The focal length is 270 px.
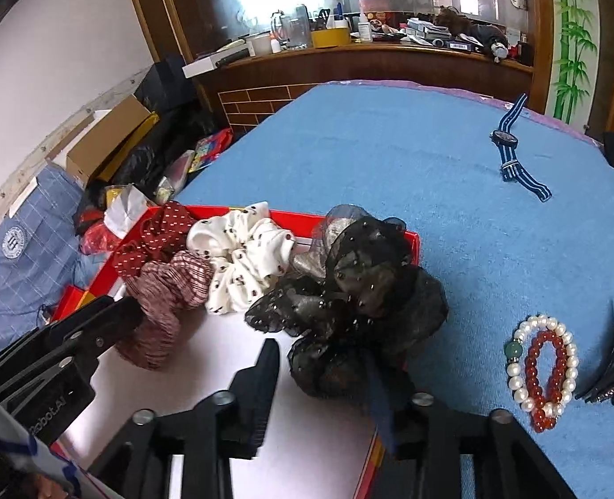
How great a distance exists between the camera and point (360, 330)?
0.11 meters

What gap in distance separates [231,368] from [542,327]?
0.21m

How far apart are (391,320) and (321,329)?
0.103ft

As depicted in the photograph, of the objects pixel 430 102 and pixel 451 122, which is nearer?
pixel 451 122

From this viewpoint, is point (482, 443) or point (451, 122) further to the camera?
point (451, 122)

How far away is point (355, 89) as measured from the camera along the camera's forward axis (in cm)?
48.9

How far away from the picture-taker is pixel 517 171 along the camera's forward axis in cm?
23.2

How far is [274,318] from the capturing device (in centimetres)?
12.7

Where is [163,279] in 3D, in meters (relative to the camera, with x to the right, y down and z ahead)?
(-0.099, 0.019, 0.169)

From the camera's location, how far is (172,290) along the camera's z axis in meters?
0.17

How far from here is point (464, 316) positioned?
155 mm

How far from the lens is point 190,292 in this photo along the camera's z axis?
0.17 metres

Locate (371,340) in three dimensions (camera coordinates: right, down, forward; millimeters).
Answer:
(28, 39, 111)

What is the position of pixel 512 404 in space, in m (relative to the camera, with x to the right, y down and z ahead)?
(0.123, 0.089, 0.108)

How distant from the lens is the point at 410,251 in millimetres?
114

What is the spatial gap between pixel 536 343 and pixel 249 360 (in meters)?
0.19

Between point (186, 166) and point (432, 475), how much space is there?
1073 millimetres

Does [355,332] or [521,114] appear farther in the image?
[521,114]

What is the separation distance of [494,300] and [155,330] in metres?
0.23

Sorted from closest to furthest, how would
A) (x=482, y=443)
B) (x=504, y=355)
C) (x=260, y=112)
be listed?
(x=482, y=443) < (x=504, y=355) < (x=260, y=112)

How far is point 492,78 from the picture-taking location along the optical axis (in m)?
0.46

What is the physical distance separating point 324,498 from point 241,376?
89 mm

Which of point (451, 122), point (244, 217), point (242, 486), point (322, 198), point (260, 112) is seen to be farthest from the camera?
point (260, 112)
